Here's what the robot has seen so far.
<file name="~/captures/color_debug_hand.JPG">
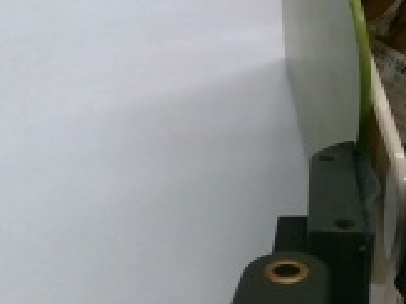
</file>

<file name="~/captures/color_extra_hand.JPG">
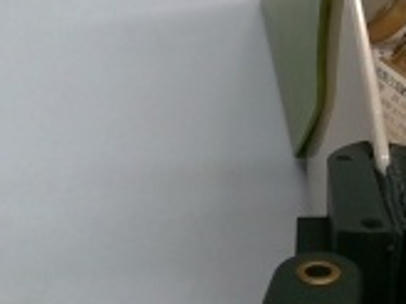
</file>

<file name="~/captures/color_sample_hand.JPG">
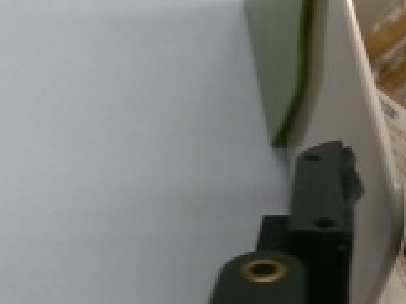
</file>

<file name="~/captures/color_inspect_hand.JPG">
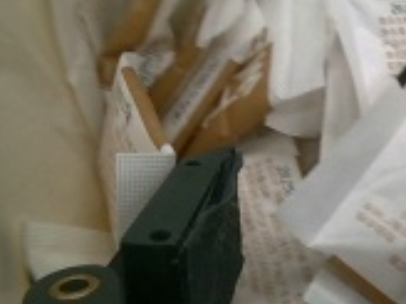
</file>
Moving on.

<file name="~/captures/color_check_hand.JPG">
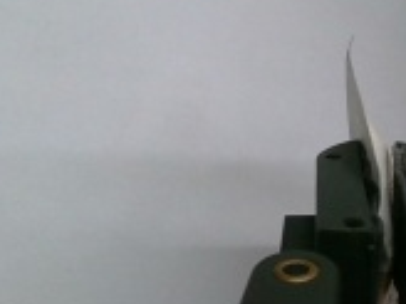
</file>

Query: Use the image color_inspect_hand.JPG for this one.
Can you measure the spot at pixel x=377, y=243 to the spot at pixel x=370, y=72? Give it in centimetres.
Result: 3.8
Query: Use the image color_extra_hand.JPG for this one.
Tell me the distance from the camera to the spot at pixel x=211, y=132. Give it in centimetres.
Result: 24.8
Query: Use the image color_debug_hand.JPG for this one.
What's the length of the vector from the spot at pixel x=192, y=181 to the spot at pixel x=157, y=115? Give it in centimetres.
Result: 4.2
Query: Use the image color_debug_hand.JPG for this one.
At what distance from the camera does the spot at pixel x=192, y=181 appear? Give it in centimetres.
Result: 22.8
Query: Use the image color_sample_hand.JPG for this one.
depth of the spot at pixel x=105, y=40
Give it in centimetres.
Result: 29.6
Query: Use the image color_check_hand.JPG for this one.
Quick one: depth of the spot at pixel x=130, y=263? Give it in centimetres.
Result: 13.8
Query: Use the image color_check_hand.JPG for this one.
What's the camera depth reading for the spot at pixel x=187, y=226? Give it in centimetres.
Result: 14.5
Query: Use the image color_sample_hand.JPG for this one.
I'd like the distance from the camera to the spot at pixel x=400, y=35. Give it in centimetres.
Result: 16.1
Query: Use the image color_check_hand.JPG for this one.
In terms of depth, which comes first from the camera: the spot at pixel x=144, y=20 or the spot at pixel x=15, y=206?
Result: spot at pixel x=15, y=206
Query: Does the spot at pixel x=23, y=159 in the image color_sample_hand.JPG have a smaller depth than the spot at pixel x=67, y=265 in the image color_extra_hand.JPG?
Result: no
